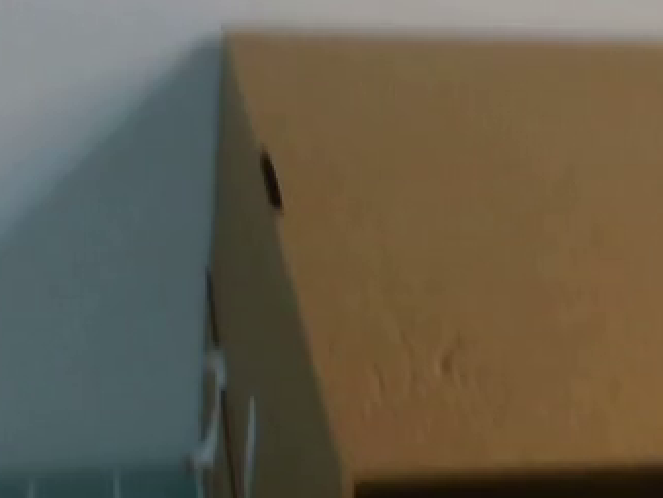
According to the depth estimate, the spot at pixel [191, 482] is 70.5 cm from the camera.
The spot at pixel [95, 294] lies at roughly 64.1 cm from the camera.
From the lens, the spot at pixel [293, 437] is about 37.3 cm away.
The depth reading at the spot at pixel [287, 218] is 42.0 cm.
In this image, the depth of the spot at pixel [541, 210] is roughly 44.0 cm.
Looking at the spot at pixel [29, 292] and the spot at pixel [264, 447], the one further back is the spot at pixel [29, 292].
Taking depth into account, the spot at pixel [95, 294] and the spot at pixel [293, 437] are 29.2 cm apart.
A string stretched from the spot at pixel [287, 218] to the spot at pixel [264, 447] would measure 8.1 cm.
